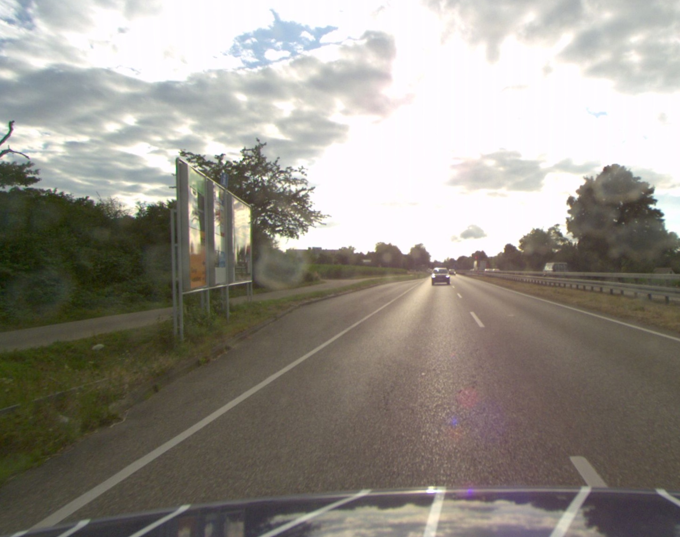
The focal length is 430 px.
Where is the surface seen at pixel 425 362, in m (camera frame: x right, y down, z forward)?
(1.57, 1.68, 7.47)

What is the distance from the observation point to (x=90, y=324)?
602 inches

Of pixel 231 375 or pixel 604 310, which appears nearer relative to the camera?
pixel 231 375

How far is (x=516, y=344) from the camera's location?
28.1 feet

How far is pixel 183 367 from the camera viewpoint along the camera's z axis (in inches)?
312

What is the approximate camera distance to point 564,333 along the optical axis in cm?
928

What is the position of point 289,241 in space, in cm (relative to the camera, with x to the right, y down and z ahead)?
(-358, -219, 3672)

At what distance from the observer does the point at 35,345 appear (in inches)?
468

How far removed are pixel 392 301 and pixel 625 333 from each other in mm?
14065

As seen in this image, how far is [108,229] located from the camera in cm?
2451

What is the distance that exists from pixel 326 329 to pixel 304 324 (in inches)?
55.4

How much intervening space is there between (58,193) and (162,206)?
32.5ft

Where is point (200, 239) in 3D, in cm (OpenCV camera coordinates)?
(-331, -73, 1208)

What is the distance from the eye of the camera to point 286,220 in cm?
3354

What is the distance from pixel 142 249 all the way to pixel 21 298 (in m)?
11.2

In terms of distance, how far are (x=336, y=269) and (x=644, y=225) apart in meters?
37.0

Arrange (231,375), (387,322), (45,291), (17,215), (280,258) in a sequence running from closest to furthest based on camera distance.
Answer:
(231,375), (387,322), (45,291), (17,215), (280,258)

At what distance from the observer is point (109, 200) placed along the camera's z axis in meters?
28.6

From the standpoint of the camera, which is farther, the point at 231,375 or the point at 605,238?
the point at 605,238

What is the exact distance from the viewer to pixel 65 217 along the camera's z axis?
2102 centimetres

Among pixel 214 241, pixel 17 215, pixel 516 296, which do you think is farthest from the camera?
pixel 516 296

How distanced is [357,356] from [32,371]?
571cm
